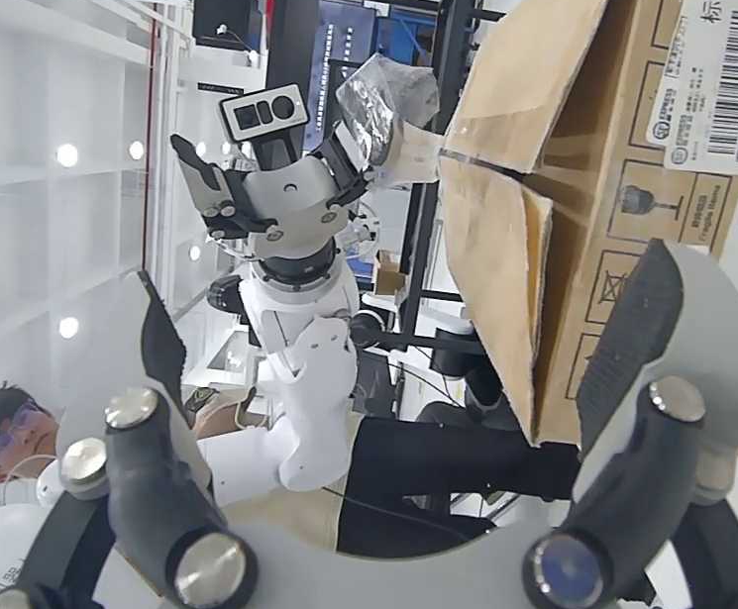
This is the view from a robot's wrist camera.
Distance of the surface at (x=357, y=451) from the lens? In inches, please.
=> Roughly 41.4in.
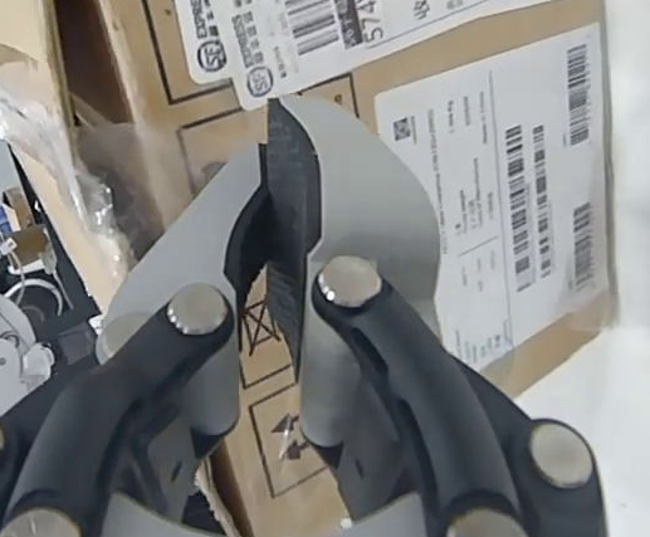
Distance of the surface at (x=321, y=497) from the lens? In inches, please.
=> Roughly 7.7in.
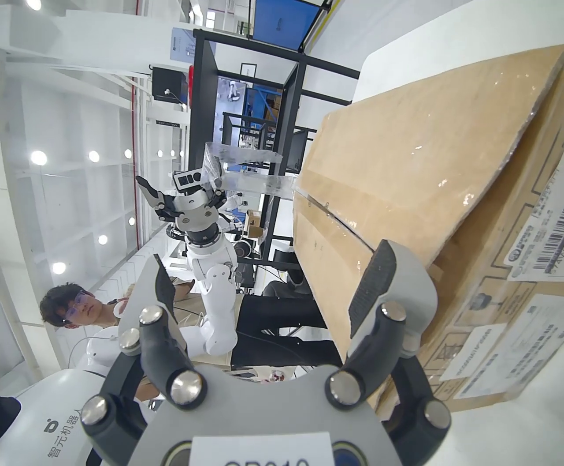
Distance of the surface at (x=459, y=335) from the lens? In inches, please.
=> Roughly 4.7in.
